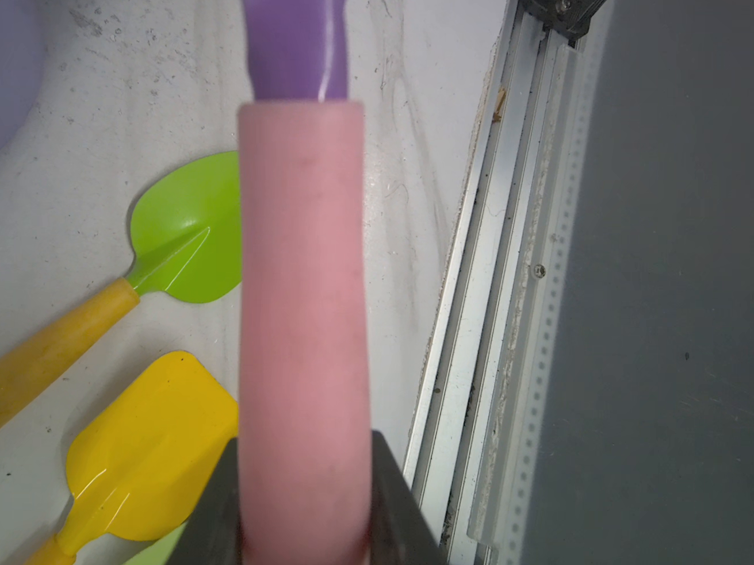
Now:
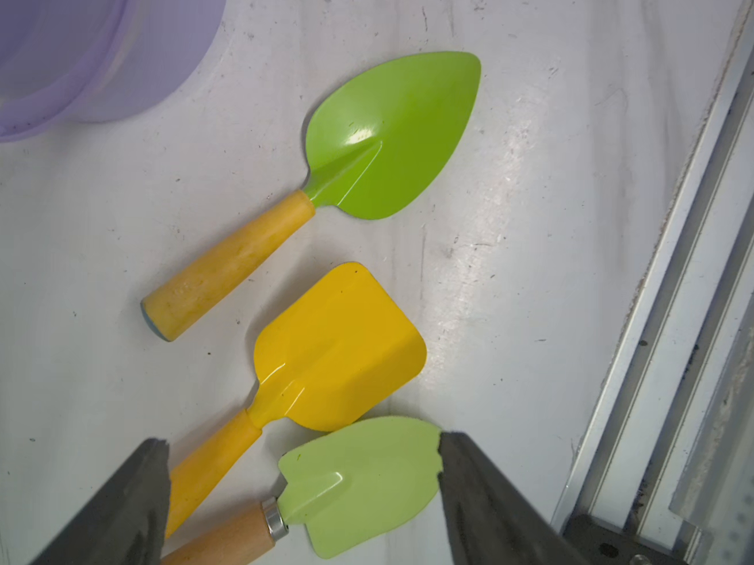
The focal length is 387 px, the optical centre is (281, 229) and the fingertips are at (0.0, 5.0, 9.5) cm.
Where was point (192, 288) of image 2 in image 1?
out of view
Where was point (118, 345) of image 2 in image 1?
out of view
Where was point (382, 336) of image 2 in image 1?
[212, 422]
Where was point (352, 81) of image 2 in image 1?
[179, 170]
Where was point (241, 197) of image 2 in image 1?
[55, 287]
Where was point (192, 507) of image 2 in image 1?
out of view
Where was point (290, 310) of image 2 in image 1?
[110, 409]
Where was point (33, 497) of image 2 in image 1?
out of view
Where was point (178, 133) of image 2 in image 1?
out of view
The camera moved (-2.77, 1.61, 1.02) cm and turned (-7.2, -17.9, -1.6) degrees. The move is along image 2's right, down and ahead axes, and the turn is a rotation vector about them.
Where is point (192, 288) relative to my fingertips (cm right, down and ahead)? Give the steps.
Same point in image 1: out of view, so can't triangulate
Estimated depth ~ 20.7 cm
Right of the camera ~ -4.8 cm
Down from the camera ~ 2.9 cm
From the fingertips = (right, down, depth) - fingertips = (-4.8, 2.9, 20.7) - (0.0, 5.0, 9.5) = (-4.8, -2.1, 11.2) cm
Would the fingertips close on that exact spot? no
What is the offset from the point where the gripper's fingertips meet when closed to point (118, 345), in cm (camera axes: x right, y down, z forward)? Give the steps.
Same point in image 1: out of view, so can't triangulate
Estimated depth ~ 22.6 cm
Right of the camera ~ -9.5 cm
Down from the camera ~ 6.4 cm
From the fingertips = (right, down, depth) - fingertips = (-9.5, 6.4, 22.6) - (0.0, 5.0, 9.5) = (-9.5, 1.4, 13.1) cm
Would the fingertips close on that exact spot? no
